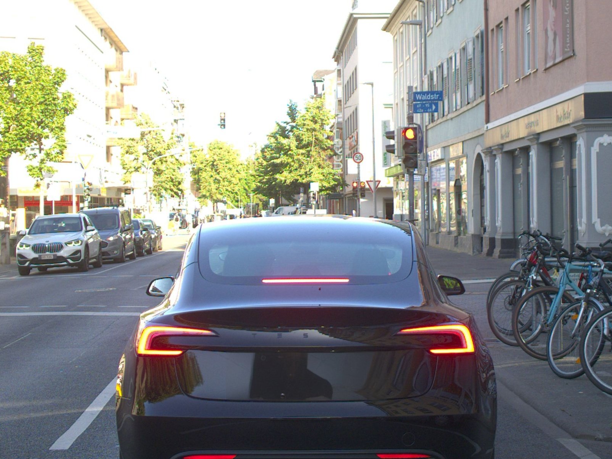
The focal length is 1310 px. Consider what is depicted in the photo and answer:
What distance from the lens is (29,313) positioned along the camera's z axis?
19.3 metres

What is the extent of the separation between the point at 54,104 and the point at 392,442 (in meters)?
47.6

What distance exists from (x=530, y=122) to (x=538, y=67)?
1.44 m

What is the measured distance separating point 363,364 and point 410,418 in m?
0.31

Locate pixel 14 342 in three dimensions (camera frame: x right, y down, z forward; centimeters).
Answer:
(-336, 130, 1514)

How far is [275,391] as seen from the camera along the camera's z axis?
573 cm

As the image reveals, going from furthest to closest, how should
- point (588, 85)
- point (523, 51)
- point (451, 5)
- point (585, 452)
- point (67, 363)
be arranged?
1. point (451, 5)
2. point (523, 51)
3. point (588, 85)
4. point (67, 363)
5. point (585, 452)

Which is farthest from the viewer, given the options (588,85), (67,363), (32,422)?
(588,85)

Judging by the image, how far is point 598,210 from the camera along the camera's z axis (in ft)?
89.7

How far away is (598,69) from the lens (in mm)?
27396

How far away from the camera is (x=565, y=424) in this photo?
9140 millimetres

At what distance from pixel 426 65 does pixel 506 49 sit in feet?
68.4

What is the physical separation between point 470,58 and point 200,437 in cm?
4072

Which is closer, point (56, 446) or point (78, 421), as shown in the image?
point (56, 446)

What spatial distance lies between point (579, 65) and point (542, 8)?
13.8 feet

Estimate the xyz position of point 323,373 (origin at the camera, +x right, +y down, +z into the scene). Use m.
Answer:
(0.08, 0.63, 5.76)

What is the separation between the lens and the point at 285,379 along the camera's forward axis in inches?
225

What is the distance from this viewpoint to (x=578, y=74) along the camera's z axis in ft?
95.5

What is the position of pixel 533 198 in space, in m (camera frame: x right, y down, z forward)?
(6.06, -0.82, 34.97)

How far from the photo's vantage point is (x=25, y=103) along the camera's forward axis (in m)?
44.0

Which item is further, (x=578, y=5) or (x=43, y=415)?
(x=578, y=5)

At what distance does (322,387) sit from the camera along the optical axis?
5.73 metres
